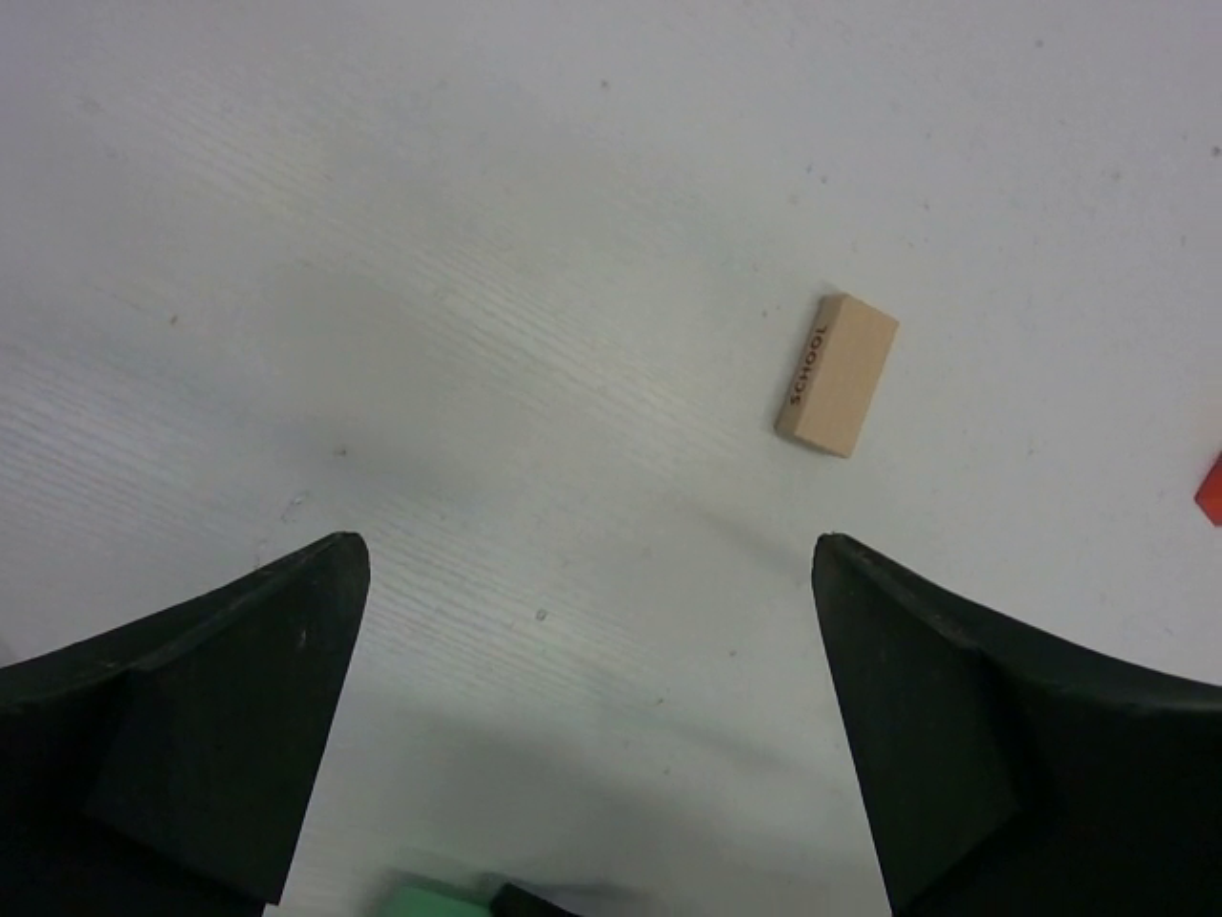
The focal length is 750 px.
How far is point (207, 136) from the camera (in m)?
0.215
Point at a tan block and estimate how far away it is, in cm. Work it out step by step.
Location: (850, 339)
Opposite edges: (812, 444), (863, 302)
Size in the image = √((863 - 812)² + (444 - 302)²) = 151 px
True size ≈ 5.9 cm
Depth = focal length · true size / size in the image = 750 · 5.9 / 151 = 29.3 cm
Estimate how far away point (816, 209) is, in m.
0.292
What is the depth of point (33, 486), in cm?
21.1
